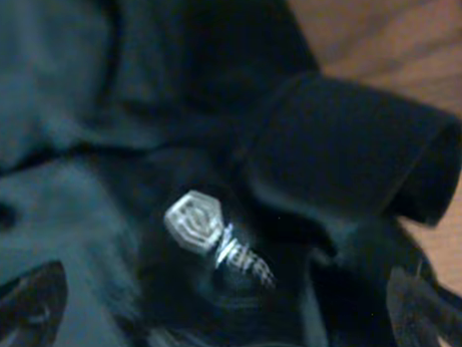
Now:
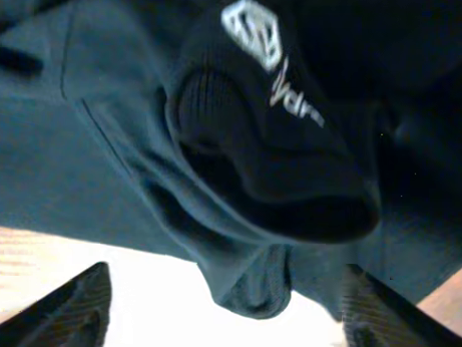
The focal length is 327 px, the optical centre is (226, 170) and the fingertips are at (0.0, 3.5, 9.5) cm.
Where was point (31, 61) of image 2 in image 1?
[12, 209]
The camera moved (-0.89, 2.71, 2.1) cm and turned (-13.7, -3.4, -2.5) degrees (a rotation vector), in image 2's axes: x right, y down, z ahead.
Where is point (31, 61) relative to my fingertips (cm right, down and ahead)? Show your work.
Match in image 1: (12, 209)
Lens distortion: small
With the camera's turn undone = (12, 209) rotated by (13.7, 3.4, 2.5) degrees = (38, 122)
Parallax in y = 122 - 61 = 61 px
Pixels from centre = 122 - 170 = -48 px
Depth = (focal length * move down - pixels from centre * move ahead) / parallax = (327 * 2.71 - (-48) * 2.1) / 61 = (886.17 - (-100.8)) / 61 = 986.97 / 61 = 16.2 cm
Right of the camera = (x - centre x) * depth / focal length = (31 - 226) * 16.2 / 327 = -9.7 cm
Down from the camera = (y - centre y) * depth / focal length = (61 - 170) * 16.2 / 327 = -5.4 cm
From the fingertips = (right, down, depth) - fingertips = (-9.7, -5.4, 16.2) - (0.0, 3.5, 9.5) = (-9.7, -8.9, 6.7) cm
If I closed now, would that point be between the fingertips? no
